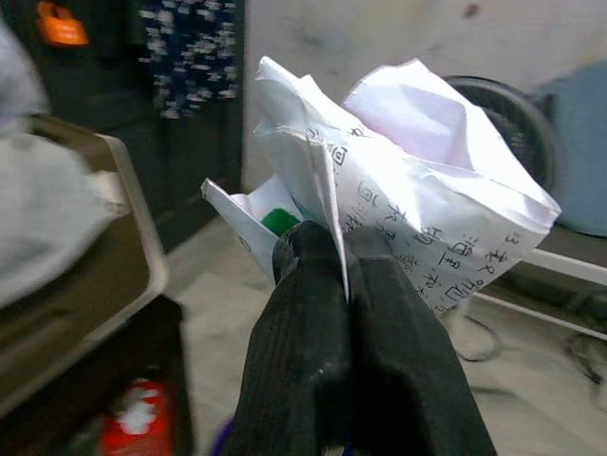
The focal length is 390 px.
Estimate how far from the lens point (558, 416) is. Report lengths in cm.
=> 91 cm
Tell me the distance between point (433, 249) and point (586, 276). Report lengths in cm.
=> 94 cm
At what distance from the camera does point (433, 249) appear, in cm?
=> 10 cm
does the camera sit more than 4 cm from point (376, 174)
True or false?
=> True
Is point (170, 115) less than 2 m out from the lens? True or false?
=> True
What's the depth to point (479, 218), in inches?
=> 4 in
